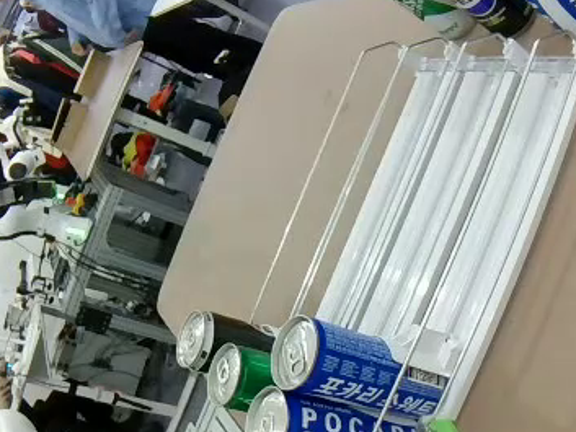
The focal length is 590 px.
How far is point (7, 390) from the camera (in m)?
2.407
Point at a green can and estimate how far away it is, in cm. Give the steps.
Position in the image: (240, 370)
Edges: (233, 407), (248, 347)
Size in pixels = √((248 - 233)² + (407 - 347)²) = 62 px
Actual size ≈ 4.9 cm
Depth = focal length · actual size / size in pixels = 590 · 4.9 / 62 = 46.6 cm
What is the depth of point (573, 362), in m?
0.373
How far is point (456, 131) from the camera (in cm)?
52.7
